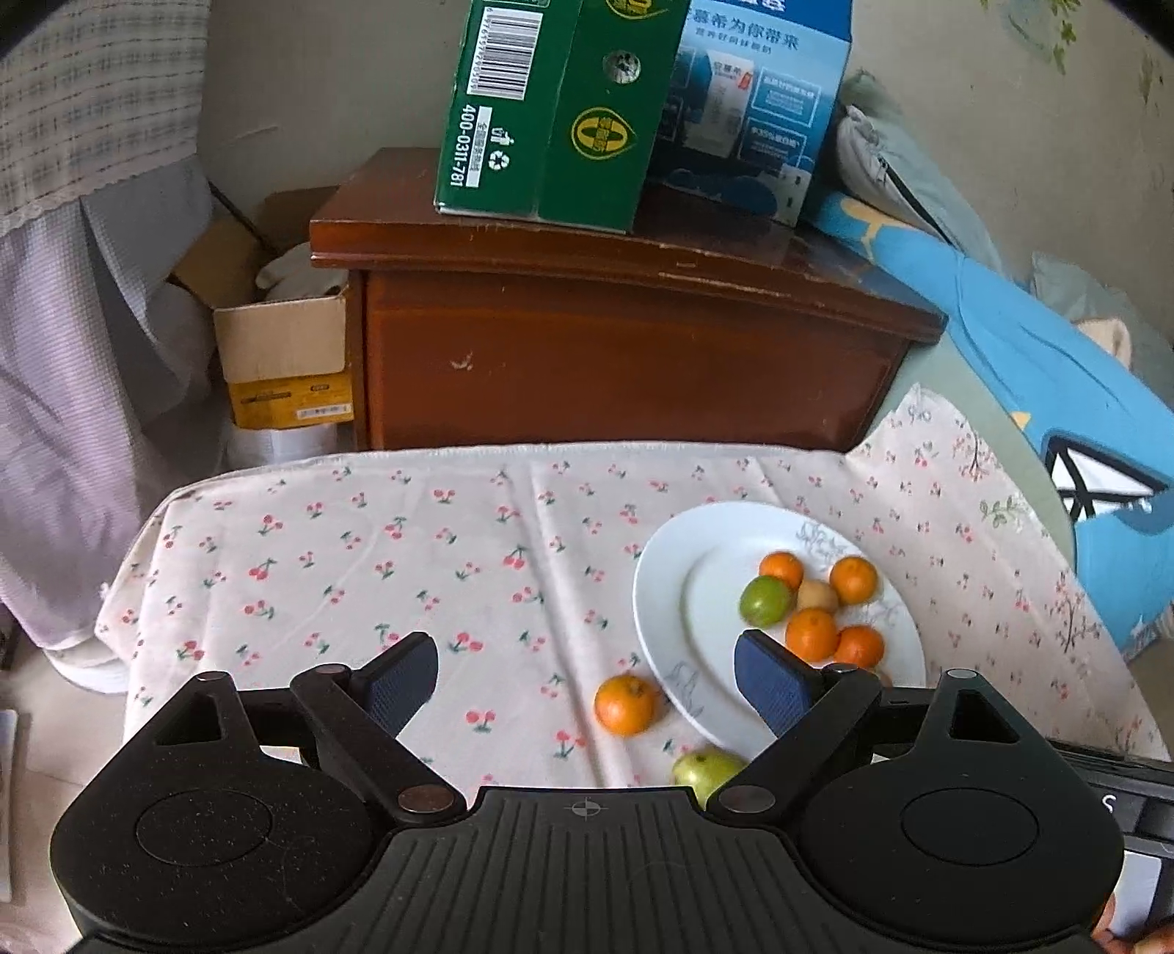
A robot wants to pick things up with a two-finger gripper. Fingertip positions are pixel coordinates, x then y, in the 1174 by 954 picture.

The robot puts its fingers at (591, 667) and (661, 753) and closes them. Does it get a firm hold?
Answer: Yes

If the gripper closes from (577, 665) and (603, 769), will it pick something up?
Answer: No

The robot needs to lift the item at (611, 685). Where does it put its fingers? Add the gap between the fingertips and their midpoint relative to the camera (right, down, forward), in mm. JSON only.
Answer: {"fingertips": [[608, 664], [638, 765]], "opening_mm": 57, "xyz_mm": [17, 102, 257]}

